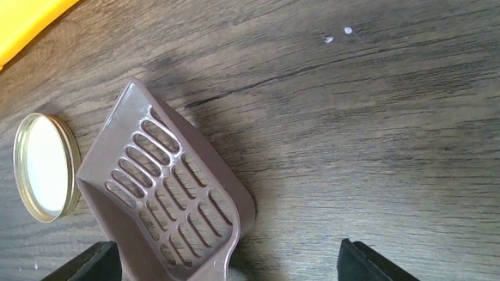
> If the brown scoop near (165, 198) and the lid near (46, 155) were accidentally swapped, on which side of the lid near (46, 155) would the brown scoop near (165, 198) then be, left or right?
Left
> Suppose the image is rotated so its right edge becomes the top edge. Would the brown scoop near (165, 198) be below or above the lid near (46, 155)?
Above
